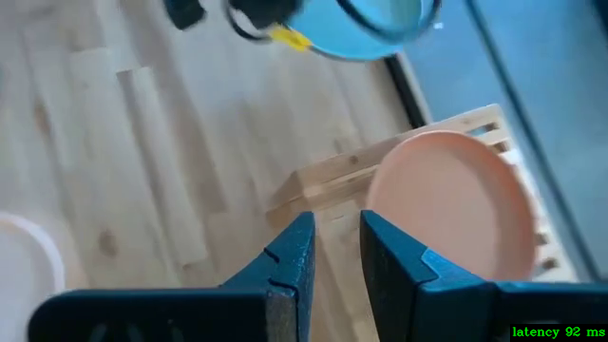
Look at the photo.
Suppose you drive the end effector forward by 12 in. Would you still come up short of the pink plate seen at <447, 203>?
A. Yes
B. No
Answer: B.
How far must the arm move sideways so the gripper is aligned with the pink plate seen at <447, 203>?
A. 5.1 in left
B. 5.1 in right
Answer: B.
